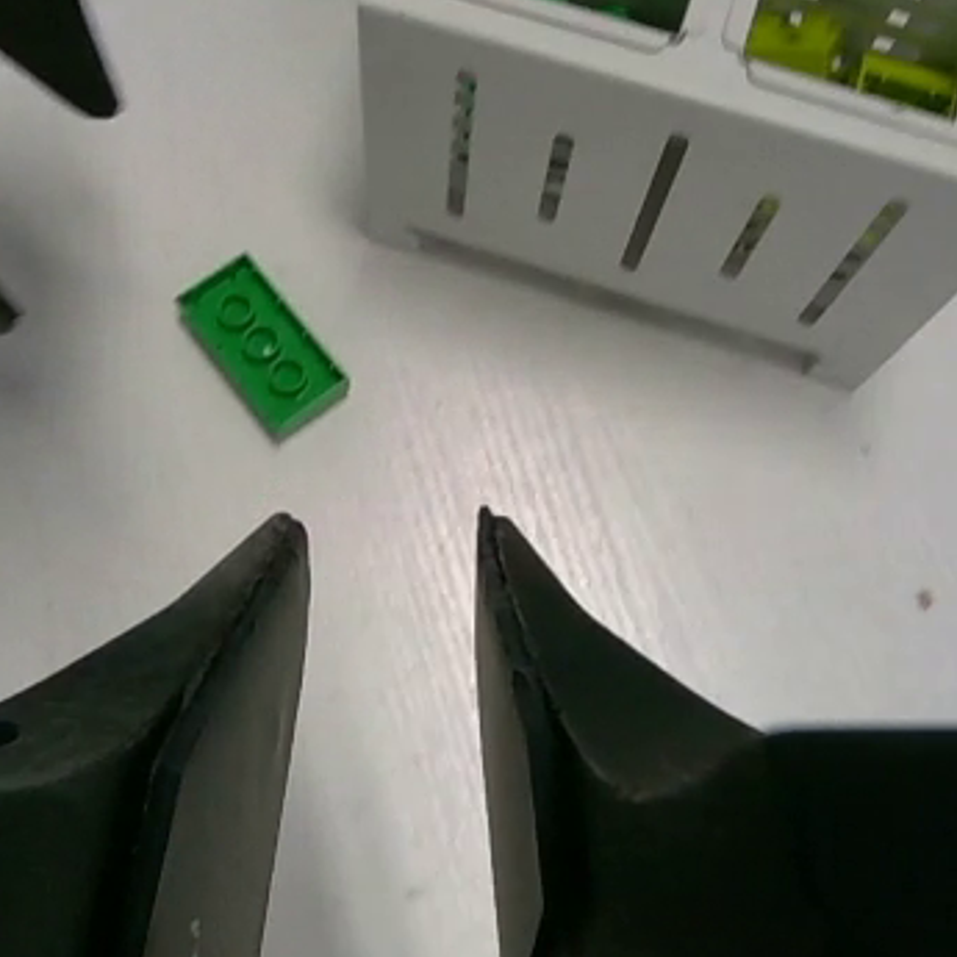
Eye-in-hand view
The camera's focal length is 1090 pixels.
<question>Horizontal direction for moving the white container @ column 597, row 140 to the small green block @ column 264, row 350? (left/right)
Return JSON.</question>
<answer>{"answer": "left"}</answer>
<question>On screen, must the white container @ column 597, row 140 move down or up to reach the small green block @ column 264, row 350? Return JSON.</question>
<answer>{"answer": "down"}</answer>
